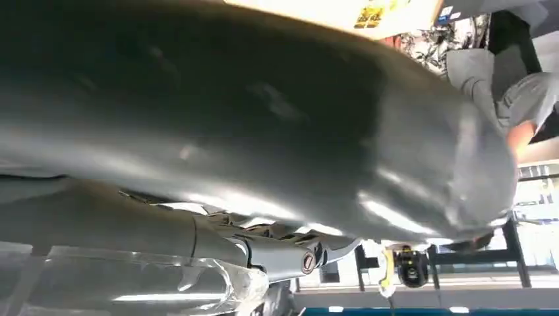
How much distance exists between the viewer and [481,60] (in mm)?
788

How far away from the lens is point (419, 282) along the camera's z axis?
6.072 feet
